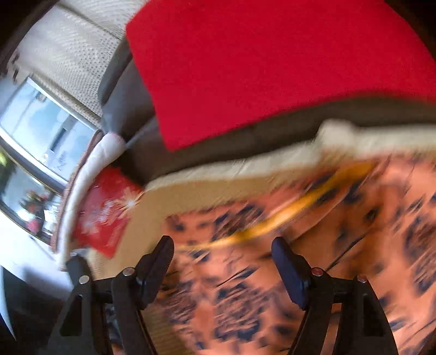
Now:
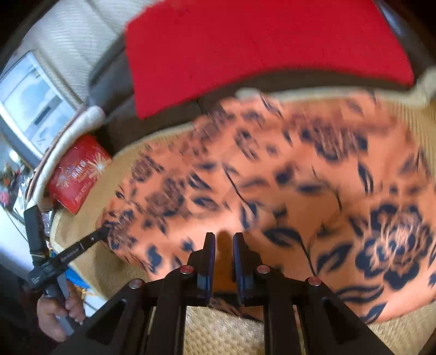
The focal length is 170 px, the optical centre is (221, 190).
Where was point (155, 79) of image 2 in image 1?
[181, 93]
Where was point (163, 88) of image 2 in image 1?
[195, 106]
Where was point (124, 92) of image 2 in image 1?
[144, 110]
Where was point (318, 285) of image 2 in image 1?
on the gripper
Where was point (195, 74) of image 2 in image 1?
[243, 84]
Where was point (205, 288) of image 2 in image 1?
on the gripper
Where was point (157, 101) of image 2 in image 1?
[190, 124]
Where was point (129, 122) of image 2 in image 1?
[157, 150]
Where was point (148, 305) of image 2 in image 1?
on the gripper
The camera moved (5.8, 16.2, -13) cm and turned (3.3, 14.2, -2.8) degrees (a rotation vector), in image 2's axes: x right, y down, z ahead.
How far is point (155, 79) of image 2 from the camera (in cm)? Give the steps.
In image 1: (181, 93)
Lens distortion: too large to triangulate
Depth ≈ 45.1 cm
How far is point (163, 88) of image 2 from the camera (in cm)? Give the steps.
In image 1: (195, 106)
Lens distortion: too large to triangulate
Depth ≈ 45.8 cm
